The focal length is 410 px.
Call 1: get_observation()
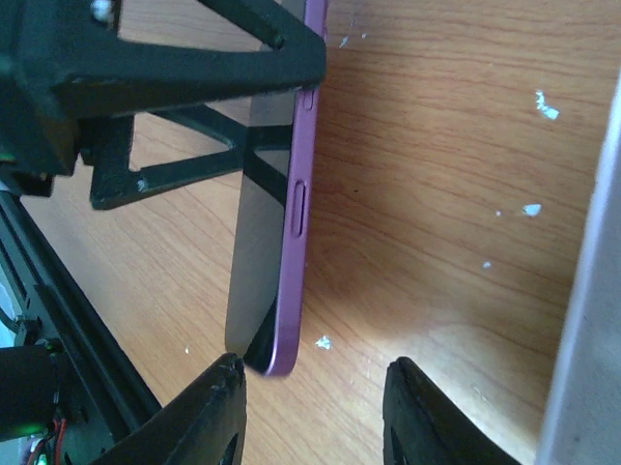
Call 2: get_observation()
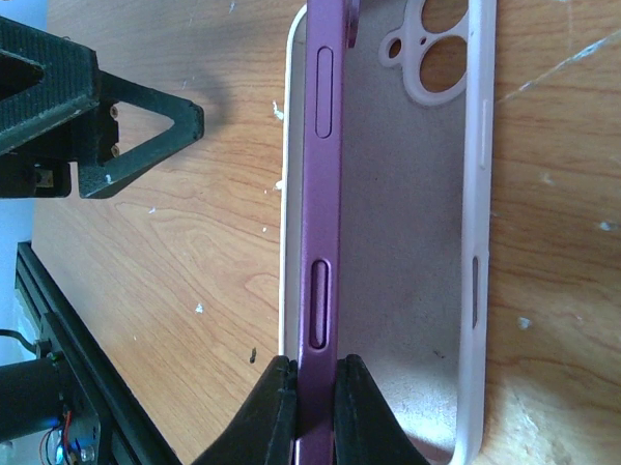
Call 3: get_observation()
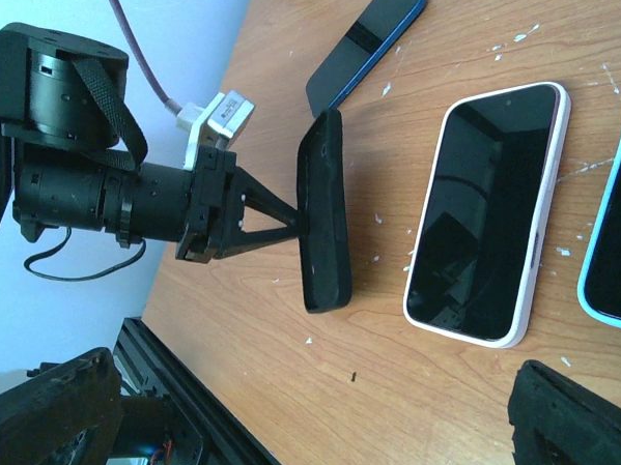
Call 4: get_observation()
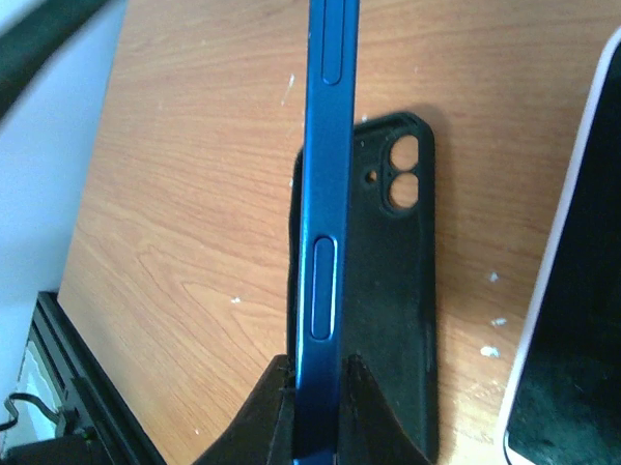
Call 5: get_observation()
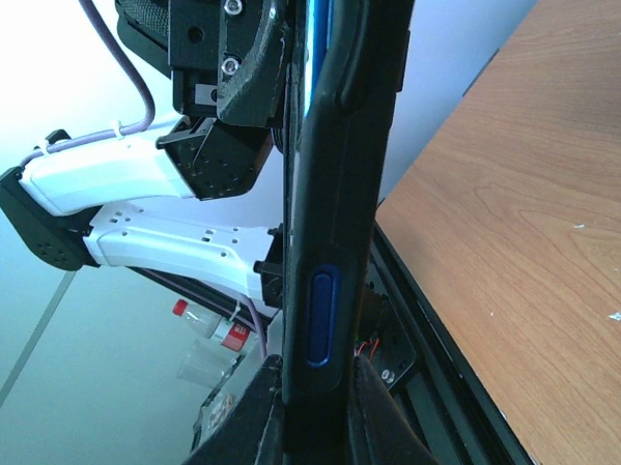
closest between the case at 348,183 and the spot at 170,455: The case at 348,183.
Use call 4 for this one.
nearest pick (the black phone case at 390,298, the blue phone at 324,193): The blue phone.
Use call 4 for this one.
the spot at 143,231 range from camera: 35.9 centimeters.
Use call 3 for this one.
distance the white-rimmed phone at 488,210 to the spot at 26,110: 27.8 centimeters.
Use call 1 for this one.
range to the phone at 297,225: 11.9 centimeters.
